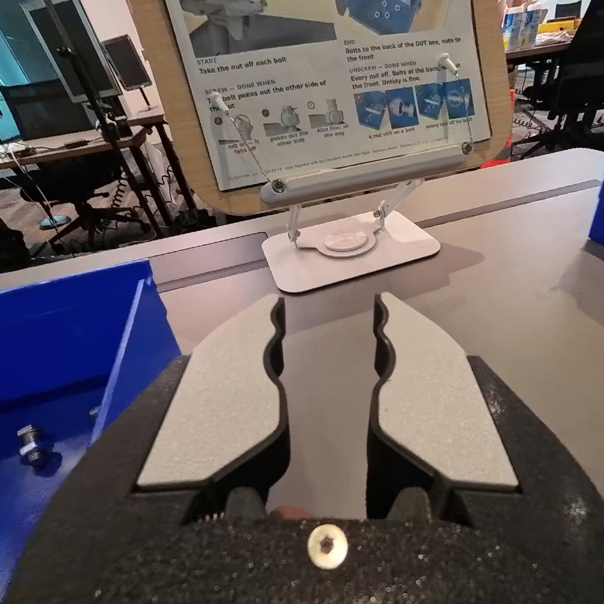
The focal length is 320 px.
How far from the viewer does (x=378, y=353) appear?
102 mm

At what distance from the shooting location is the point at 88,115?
2533mm

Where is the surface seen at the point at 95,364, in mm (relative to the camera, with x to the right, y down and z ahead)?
(-192, 61, 324)

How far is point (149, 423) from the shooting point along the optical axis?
75mm

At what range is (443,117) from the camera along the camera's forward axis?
329 millimetres

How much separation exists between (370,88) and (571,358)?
305mm

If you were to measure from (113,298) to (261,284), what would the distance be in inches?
6.72

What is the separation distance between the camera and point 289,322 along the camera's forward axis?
355 mm

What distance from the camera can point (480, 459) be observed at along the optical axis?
60 mm

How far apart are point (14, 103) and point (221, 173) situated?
3099 mm

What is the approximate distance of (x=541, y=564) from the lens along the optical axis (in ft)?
0.15

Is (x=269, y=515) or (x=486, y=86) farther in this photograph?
(x=486, y=86)

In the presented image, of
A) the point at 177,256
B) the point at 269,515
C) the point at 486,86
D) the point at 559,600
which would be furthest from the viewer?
the point at 177,256

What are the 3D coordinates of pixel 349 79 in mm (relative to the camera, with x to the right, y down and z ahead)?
(47, -206, 314)

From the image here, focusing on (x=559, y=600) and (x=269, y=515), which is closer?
(x=559, y=600)

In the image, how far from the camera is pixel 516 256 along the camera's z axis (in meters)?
0.38

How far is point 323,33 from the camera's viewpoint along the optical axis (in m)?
0.31

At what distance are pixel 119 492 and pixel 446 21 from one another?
1.445 feet

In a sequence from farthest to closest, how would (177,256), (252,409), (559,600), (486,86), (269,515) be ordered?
(177,256) > (486,86) > (269,515) > (252,409) > (559,600)

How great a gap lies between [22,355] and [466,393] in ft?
1.20

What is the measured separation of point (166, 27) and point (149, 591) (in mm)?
376

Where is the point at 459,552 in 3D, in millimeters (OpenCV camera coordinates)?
(24, 37, 44)
